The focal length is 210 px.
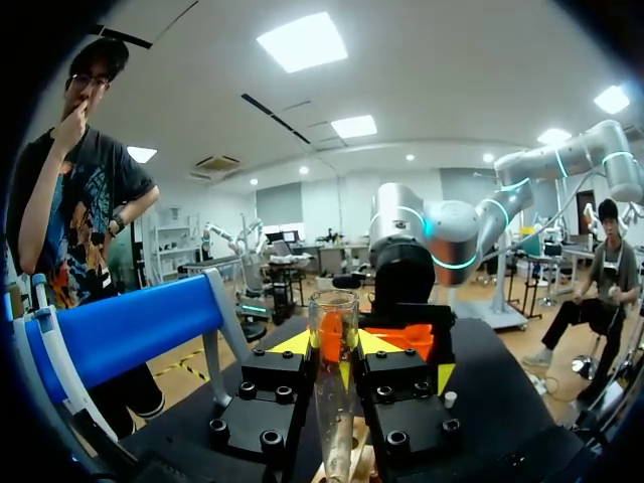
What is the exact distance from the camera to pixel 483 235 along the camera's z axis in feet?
1.241

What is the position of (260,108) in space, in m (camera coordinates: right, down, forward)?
(-0.853, -1.699, 2.005)

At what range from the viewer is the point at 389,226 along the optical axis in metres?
0.314

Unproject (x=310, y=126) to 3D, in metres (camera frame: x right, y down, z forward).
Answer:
(-0.321, -1.839, 2.735)

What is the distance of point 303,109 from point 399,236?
8.764ft

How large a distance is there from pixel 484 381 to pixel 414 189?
521.3 centimetres

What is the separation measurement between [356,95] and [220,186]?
4142 mm

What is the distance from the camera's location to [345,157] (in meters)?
3.998

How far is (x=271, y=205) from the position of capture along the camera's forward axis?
5978mm

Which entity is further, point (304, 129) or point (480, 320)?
point (304, 129)

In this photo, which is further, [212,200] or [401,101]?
[212,200]

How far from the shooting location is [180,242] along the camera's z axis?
385.3cm

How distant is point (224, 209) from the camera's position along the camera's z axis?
5152mm

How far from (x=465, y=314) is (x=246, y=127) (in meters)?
3.648

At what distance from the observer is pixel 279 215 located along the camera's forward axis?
5.941 m

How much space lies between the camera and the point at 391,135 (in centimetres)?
315.6

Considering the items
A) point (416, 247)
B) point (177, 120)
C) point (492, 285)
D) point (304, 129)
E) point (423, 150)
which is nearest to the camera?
point (416, 247)

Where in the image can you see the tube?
(334,423)
